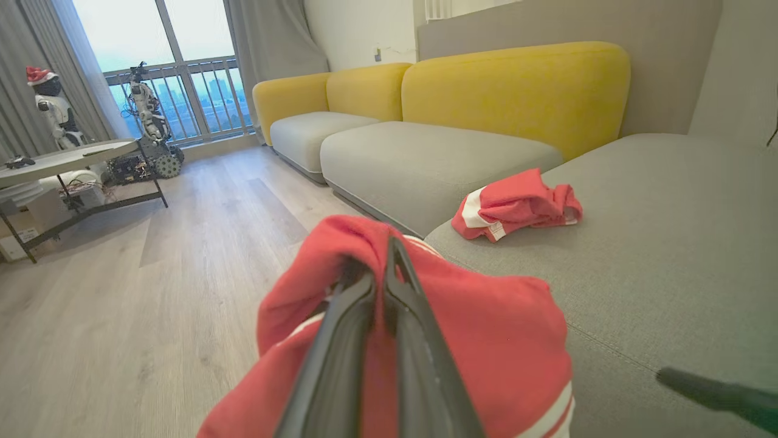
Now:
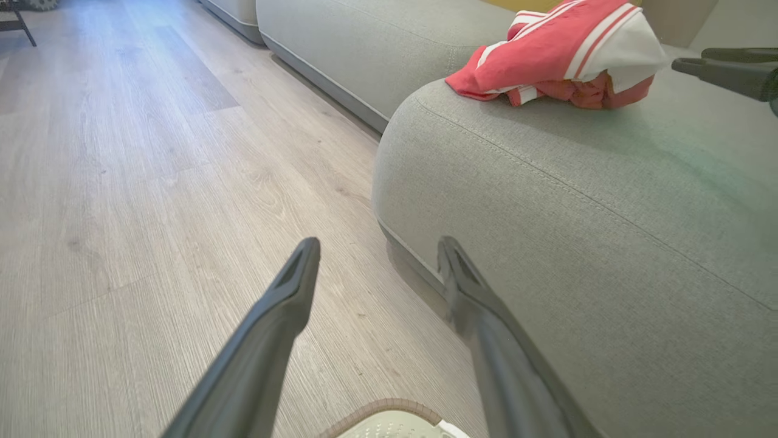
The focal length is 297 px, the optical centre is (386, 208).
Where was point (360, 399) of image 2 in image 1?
out of view
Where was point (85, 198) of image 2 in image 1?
[210, 324]
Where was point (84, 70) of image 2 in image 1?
[202, 223]
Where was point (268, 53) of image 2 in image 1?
[330, 190]
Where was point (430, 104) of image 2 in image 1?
[439, 246]
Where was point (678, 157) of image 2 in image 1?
[607, 267]
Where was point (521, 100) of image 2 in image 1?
[495, 238]
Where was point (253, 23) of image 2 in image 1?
[318, 171]
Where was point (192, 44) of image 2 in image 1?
[275, 191]
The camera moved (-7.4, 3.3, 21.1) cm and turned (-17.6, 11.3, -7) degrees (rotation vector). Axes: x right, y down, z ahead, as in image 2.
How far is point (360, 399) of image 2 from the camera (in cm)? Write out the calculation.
Match in image 1: out of view, so can't triangulate
Estimated depth: about 43.8 cm
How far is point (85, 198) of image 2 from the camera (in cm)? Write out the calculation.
Match in image 1: (210, 324)
Lens distortion: too large to triangulate
Estimated depth: about 66.4 cm
